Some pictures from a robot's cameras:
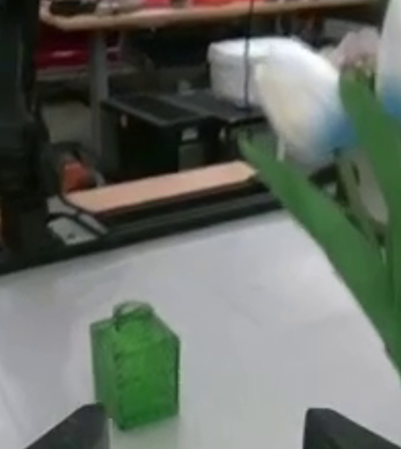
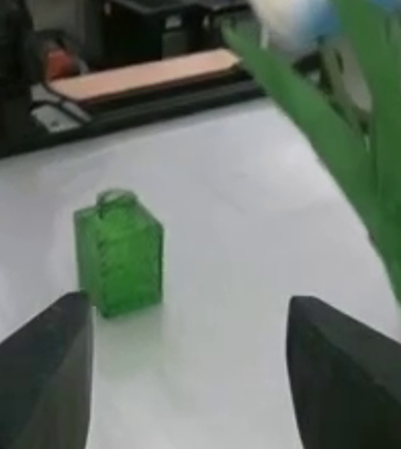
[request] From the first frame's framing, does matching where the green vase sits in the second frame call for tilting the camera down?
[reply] yes
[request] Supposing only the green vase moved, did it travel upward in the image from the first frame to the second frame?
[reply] yes
